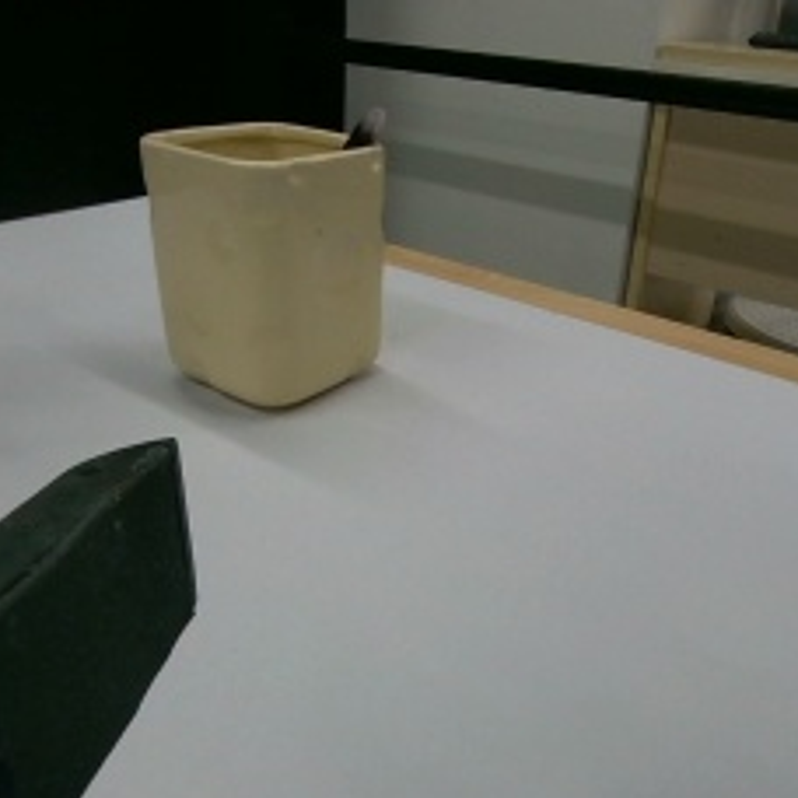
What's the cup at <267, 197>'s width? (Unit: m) 0.096 meters.
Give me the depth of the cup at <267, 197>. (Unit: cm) 28.8 centimeters.
